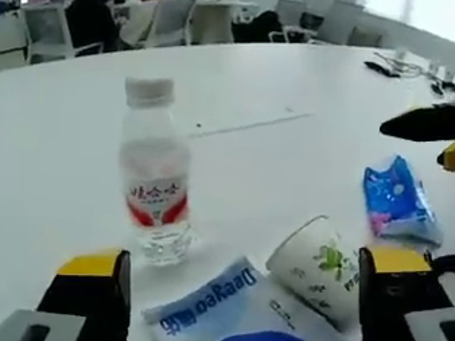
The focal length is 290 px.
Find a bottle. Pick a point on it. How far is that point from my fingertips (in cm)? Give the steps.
Where the fingertips would meet: pixel (230, 242), depth ≈ 12.4 cm
Bottle: pixel (155, 152), depth ≈ 18.3 cm
Ahead = object depth − fingertip depth = 18.3 − 12.4 = 5.9 cm
Right of the fingertips ≈ -5.1 cm
Down from the fingertips ≈ -3.7 cm
Total distance = √(ahead² + right² + down²) = √(5.9² + (-5.1)² + (-3.7)²) = 8.6 cm
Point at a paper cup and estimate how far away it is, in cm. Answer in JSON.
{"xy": [312, 263], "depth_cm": 19.8}
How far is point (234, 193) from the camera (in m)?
0.348
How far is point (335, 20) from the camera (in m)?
2.032
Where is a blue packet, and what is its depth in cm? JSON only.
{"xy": [400, 213], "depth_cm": 30.0}
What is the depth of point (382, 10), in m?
2.311
